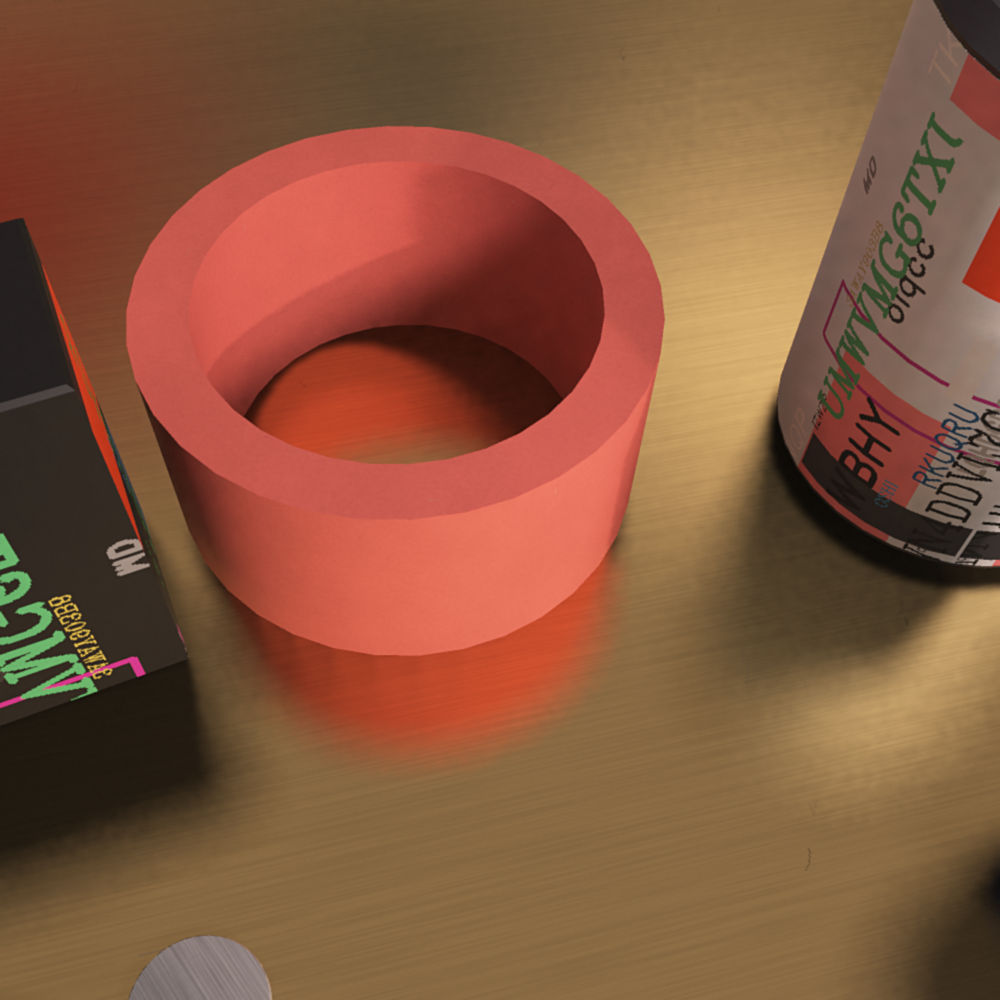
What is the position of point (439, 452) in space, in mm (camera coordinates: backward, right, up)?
(-252, -13, 10)

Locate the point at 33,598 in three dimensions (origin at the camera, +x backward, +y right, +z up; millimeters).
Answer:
(-187, -76, -16)

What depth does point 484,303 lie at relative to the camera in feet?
0.860

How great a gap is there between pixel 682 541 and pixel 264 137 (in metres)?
0.162

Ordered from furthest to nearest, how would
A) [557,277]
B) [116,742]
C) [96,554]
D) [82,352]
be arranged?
[82,352]
[557,277]
[116,742]
[96,554]

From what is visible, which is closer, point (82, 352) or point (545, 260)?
point (545, 260)

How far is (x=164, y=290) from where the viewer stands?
0.211 metres

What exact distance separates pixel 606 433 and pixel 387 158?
3.17 inches

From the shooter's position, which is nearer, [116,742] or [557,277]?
[116,742]

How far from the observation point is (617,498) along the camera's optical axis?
0.223m

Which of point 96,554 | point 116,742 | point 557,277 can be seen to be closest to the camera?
point 96,554

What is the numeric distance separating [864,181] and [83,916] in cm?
18.4

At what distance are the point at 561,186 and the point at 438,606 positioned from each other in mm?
88

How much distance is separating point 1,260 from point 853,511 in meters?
0.165

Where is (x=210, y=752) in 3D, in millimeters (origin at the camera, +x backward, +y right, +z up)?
(-212, -53, -46)

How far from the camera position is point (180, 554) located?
236 mm

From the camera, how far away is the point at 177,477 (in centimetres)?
20.9

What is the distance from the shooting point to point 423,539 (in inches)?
7.49

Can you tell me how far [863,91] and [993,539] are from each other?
6.36 inches

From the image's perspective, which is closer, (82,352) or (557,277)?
(557,277)

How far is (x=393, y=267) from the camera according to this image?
0.258 meters

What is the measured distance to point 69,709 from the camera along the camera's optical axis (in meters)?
0.216

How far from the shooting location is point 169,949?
19.1 centimetres
